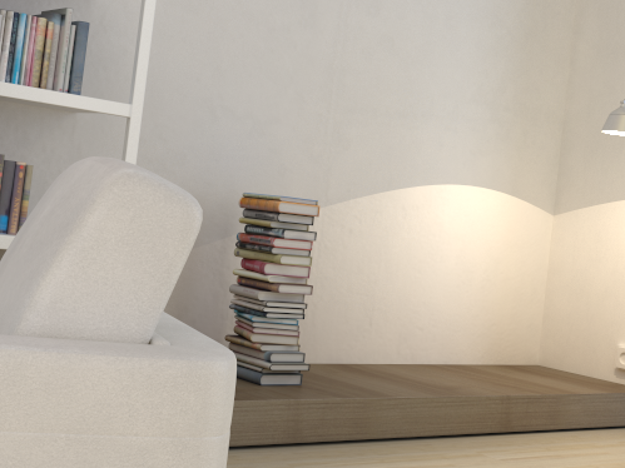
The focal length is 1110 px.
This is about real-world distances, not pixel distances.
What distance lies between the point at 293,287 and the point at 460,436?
3.11 ft

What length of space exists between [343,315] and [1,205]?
1.91m

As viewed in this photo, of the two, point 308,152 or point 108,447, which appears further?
point 308,152

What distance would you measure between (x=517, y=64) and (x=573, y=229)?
0.90 meters

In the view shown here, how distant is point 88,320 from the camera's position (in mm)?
1674

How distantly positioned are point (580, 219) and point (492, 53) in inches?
38.8

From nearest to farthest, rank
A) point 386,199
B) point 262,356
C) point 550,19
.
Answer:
point 262,356, point 386,199, point 550,19

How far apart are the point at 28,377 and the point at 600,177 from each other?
4.53 metres

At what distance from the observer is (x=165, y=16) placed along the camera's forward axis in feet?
13.8

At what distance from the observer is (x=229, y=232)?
4.50m

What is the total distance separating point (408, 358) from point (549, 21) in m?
1.90

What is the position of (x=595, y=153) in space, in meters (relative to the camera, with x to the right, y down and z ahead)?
(1.44, -0.41, 5.66)

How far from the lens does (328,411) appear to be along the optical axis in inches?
156

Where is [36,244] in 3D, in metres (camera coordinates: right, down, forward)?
(-0.45, 0.02, 1.81)

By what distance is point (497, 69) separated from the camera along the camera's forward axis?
546cm

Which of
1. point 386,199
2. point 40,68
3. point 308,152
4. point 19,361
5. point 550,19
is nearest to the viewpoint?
point 19,361

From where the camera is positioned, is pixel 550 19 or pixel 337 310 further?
pixel 550 19

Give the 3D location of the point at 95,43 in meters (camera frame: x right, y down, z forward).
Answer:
(-0.80, -0.70, 4.03)

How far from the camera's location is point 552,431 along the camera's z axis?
4.85 m

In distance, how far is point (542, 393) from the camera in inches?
188

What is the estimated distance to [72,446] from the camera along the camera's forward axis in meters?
1.54

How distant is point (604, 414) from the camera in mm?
5043

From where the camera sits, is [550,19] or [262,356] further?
[550,19]
